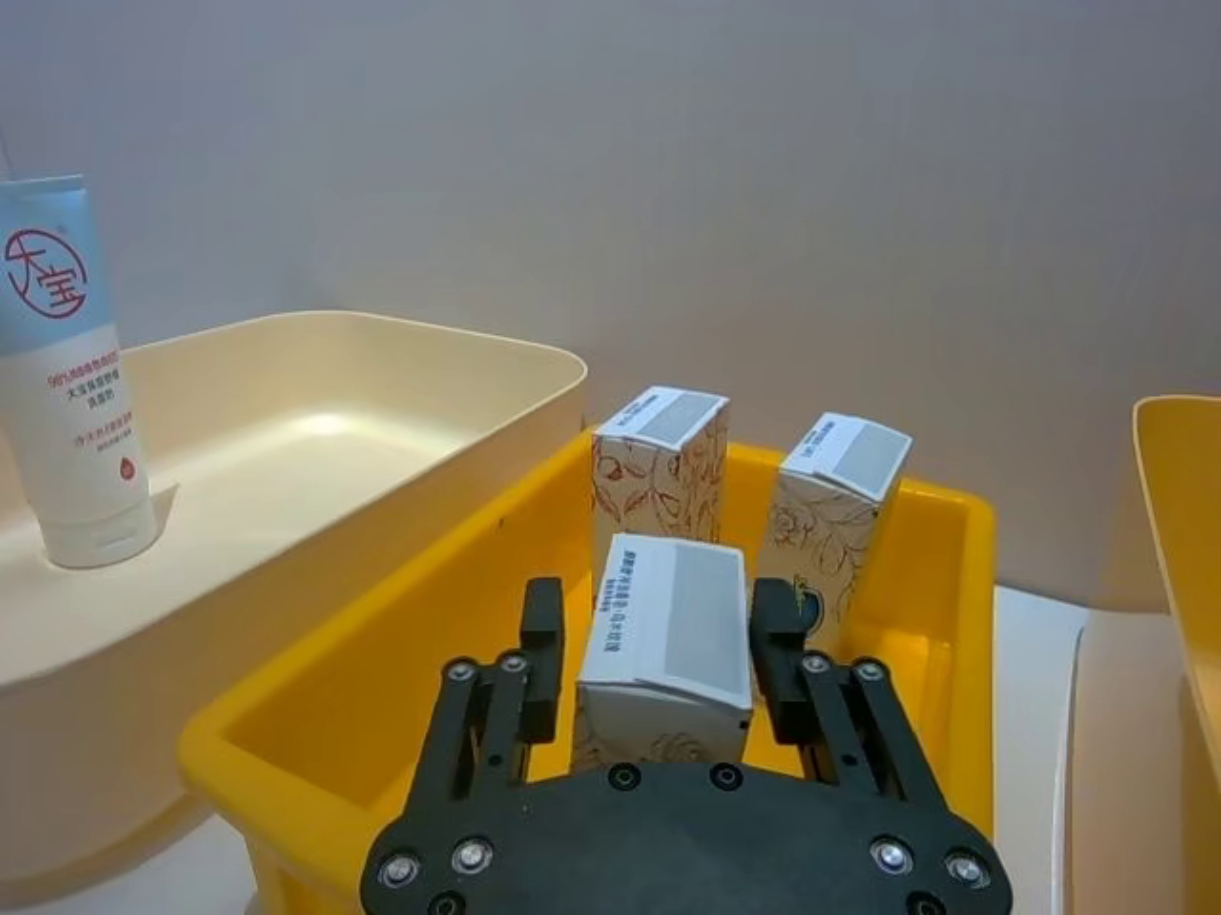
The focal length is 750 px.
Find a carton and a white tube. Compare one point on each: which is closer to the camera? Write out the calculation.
Carton: pixel (662, 685), depth ≈ 15.0 cm
White tube: pixel (65, 405), depth ≈ 32.7 cm
Comparison: 15.0 < 32.7
Answer: carton
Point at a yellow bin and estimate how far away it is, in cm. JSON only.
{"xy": [302, 753], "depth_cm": 20.4}
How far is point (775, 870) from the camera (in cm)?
10.5
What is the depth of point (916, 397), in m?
0.367
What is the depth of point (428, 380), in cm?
49.8
